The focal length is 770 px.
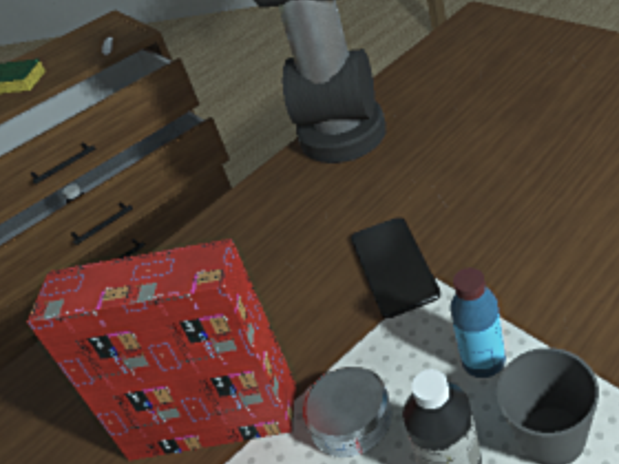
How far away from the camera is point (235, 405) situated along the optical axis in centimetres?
78.9

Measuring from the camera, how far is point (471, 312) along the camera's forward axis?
2.423 feet

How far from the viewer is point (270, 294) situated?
970 millimetres

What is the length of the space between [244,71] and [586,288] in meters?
2.251

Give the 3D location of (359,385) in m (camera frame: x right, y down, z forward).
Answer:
(0.052, 0.152, 0.794)

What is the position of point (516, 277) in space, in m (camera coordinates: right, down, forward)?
(0.239, 0.053, 0.882)

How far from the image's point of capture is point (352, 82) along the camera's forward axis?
1.049m

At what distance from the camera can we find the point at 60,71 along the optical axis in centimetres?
166.7

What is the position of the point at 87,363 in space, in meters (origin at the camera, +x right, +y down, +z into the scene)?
(-0.193, 0.114, 0.747)

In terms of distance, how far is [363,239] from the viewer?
98.3 cm

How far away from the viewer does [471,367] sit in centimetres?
79.4

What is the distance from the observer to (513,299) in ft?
2.822

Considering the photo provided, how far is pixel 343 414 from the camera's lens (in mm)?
776
